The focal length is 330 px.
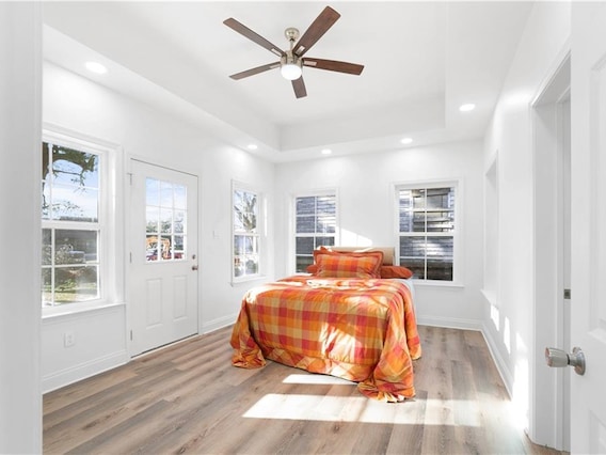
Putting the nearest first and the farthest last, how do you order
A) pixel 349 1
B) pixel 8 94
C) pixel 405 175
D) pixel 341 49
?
pixel 8 94 < pixel 349 1 < pixel 341 49 < pixel 405 175

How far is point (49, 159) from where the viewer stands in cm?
264

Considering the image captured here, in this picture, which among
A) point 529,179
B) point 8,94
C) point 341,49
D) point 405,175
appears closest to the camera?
point 8,94

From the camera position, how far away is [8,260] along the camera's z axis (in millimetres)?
420

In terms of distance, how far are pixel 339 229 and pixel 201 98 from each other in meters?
2.75

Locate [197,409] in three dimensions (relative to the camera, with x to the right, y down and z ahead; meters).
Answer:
(-0.73, 1.26, 2.26)

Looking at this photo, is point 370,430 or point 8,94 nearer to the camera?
point 8,94

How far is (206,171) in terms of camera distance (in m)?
4.19

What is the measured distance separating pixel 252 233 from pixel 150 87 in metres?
2.69

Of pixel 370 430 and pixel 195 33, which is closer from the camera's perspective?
pixel 370 430

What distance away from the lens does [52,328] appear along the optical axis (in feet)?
8.36

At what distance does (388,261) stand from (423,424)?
8.46 ft

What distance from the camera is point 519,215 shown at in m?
2.28

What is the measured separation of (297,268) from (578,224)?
4.88 metres

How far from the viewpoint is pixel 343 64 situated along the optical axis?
2678 mm

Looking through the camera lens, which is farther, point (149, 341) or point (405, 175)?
point (405, 175)

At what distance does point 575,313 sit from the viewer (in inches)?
34.2

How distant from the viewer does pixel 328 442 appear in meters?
1.90

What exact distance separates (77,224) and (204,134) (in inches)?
75.2

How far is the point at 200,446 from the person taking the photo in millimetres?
1857

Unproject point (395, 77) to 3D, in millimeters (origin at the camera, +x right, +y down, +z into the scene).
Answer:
(1004, -1630, 3573)

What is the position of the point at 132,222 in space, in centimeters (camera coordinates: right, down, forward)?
(-169, -5, 324)

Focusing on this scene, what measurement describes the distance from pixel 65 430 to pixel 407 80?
4.23 meters
